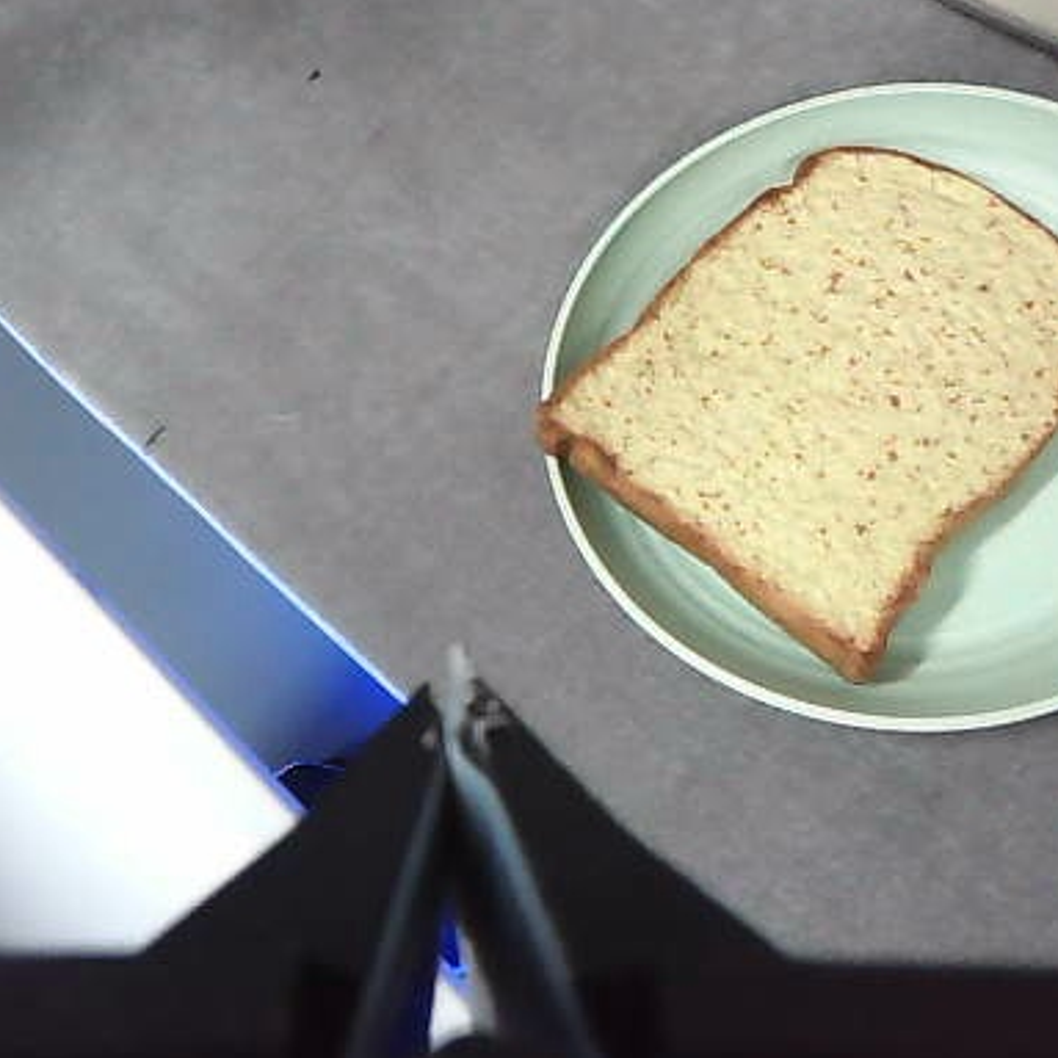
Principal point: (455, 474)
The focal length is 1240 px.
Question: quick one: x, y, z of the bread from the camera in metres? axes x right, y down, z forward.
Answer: 0.114, -0.032, 0.352

